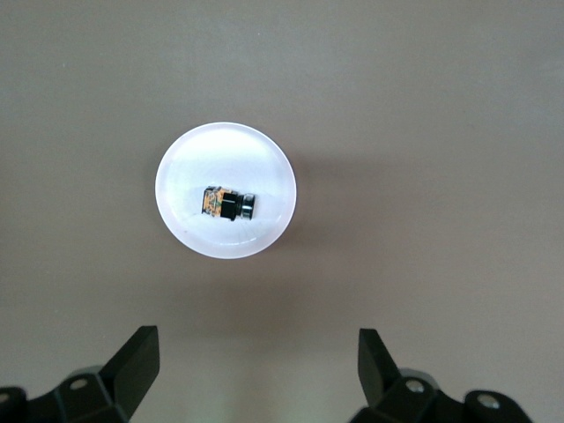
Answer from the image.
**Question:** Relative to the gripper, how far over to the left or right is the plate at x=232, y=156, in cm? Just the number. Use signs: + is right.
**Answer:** -5.5

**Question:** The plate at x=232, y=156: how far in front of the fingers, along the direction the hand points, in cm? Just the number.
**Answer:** 30.4

